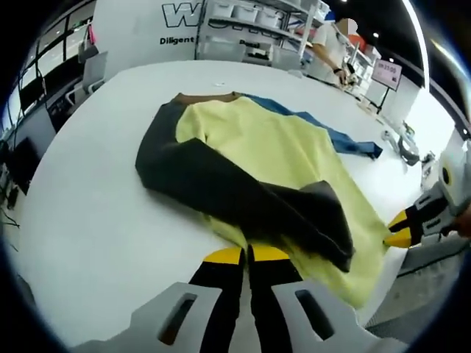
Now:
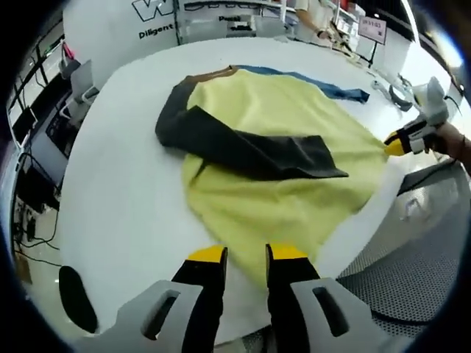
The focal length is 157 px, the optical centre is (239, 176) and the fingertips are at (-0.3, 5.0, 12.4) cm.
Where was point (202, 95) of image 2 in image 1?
[191, 121]
